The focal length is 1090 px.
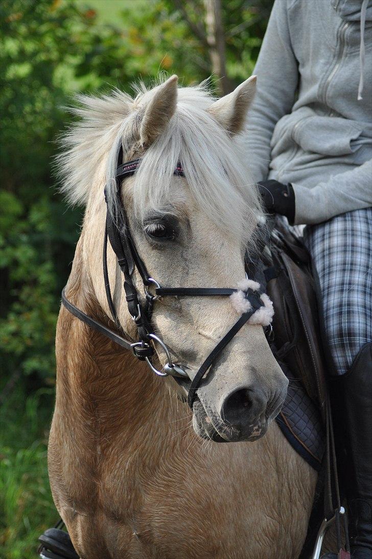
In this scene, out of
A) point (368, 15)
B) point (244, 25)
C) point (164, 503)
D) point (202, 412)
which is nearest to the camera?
point (202, 412)

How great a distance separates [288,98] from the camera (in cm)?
553

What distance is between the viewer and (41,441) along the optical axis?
8.74 metres

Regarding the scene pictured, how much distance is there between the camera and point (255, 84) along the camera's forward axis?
367 cm

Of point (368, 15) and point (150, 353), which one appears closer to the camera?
point (150, 353)

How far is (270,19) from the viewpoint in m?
5.37

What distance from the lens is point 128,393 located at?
3959 millimetres

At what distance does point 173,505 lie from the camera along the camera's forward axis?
3.87m

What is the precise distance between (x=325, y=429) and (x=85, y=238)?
4.31 ft

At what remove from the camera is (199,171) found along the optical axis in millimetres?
3219

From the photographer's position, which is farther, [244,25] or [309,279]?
[244,25]

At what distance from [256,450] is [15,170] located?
6431 mm

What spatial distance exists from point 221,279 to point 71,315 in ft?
3.72

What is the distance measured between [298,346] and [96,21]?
642cm

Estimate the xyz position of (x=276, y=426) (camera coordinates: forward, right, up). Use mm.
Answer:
(4176, 346, -562)

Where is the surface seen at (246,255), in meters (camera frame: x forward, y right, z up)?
(3.70, 0.20, 0.08)

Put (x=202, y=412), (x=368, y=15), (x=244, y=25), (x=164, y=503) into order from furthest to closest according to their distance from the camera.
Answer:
(x=244, y=25) > (x=368, y=15) > (x=164, y=503) > (x=202, y=412)

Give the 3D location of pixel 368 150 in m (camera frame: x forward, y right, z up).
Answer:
(4.77, 0.79, 0.56)

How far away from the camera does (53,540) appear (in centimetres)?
493

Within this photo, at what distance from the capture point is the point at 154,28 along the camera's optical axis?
34.6ft

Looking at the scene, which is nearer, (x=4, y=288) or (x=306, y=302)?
(x=306, y=302)

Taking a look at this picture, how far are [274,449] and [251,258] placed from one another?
0.82 meters

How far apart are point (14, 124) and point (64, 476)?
553cm
